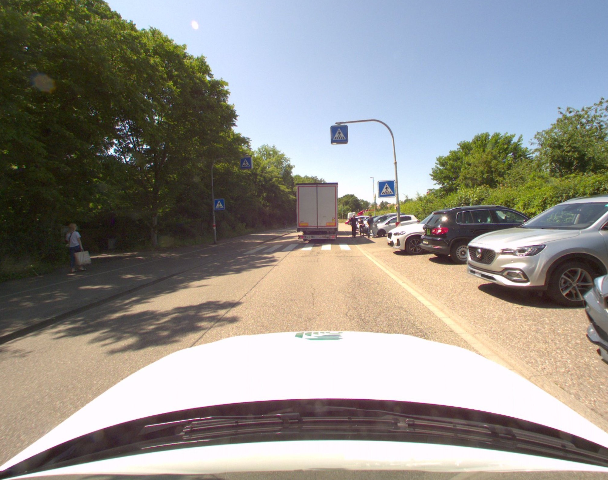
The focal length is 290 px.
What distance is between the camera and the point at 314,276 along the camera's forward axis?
7.92 metres

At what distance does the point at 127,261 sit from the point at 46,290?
5498 millimetres

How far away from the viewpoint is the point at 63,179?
492 inches

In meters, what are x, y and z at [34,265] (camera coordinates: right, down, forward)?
(-9.43, 0.85, 10.83)

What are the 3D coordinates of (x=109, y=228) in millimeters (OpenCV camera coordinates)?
(-14273, -858, 22235)

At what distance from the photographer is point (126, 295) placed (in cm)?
736

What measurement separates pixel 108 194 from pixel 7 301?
24.1ft

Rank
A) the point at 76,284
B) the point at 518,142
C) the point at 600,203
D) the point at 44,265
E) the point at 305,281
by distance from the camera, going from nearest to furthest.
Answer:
the point at 600,203, the point at 305,281, the point at 76,284, the point at 44,265, the point at 518,142

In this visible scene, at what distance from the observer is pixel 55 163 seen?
1172 centimetres

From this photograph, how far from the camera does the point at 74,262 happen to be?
10.2m

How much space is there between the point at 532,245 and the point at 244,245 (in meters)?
17.5

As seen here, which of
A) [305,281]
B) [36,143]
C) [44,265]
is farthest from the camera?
[44,265]

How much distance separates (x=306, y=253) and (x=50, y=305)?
8.45 metres

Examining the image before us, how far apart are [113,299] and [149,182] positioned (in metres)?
13.1

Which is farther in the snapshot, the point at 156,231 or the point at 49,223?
the point at 156,231

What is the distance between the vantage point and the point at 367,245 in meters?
16.1

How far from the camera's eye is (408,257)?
10.4 meters

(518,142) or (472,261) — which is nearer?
(472,261)

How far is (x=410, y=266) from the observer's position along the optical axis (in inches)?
339

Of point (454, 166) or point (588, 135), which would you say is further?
point (454, 166)

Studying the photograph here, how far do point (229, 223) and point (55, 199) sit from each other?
70.6 ft

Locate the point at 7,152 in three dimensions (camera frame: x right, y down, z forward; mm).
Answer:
(-9834, -2912, 10013)

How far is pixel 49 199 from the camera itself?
11.0m
